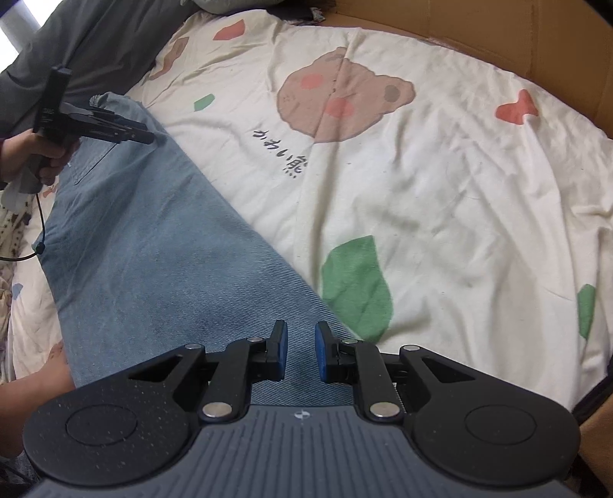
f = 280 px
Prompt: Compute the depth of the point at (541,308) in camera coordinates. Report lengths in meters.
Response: 0.140 meters.

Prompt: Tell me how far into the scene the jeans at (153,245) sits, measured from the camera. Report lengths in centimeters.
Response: 25.2 centimeters.

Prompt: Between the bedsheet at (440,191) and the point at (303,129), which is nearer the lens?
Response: The bedsheet at (440,191).

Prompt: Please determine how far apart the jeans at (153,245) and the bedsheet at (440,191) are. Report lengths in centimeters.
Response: 26.6 centimeters.

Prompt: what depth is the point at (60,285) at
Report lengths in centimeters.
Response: 28.0 centimeters.

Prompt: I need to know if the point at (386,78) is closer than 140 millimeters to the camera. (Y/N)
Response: N.

